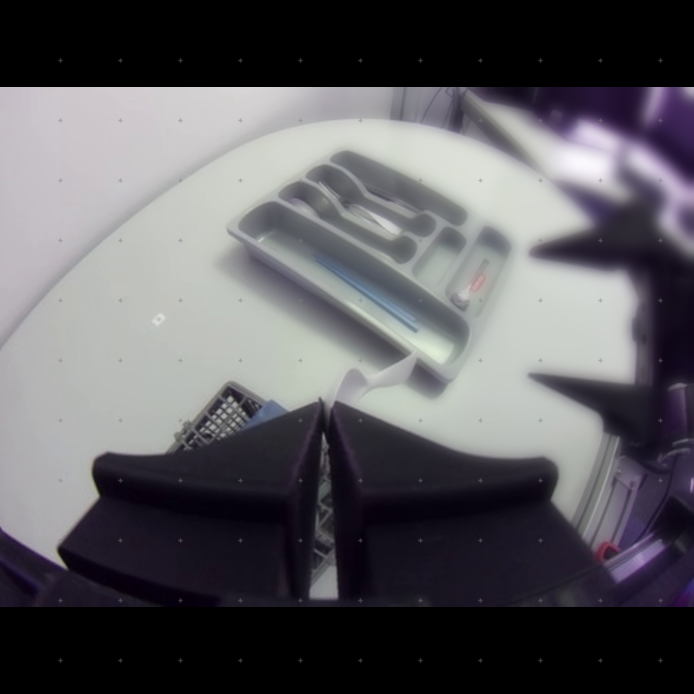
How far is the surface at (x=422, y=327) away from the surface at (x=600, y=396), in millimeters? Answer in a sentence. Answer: It comes to 293 millimeters.
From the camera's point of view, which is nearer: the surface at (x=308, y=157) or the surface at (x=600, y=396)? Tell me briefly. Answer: The surface at (x=600, y=396), I think.
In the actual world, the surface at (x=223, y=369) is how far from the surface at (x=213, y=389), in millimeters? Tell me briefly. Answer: Close to 29 millimeters.
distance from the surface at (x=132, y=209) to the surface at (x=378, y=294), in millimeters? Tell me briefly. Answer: roughly 515 millimeters
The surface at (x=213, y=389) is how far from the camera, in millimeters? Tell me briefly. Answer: 368 millimeters from the camera.
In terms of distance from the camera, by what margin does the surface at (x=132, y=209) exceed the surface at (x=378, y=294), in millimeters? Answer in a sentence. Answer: That's about 75 millimeters.
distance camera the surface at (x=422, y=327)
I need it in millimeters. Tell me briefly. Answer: Roughly 420 millimeters from the viewpoint.
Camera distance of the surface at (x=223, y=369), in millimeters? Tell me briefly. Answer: Roughly 381 millimeters.
